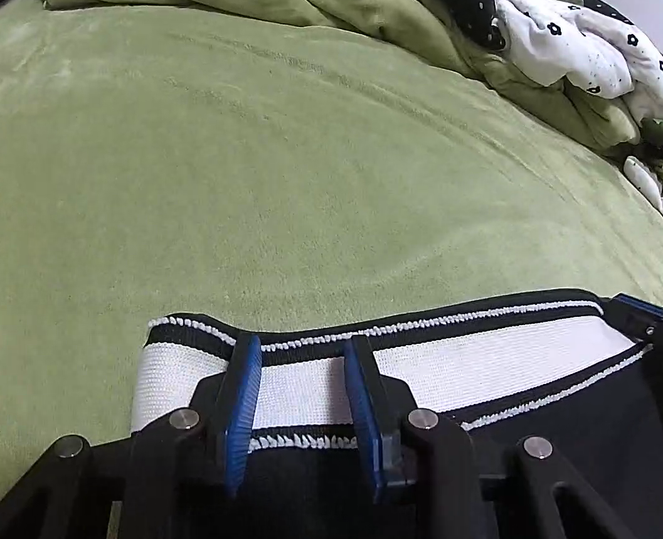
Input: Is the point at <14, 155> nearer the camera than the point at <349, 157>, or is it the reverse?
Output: I'd say the point at <14, 155>.
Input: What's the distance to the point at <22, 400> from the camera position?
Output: The depth is 11 cm.
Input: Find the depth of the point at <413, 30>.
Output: That's 52 cm.
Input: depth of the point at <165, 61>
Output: Depth: 31 cm.
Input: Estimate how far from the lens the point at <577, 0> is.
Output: About 51 cm.
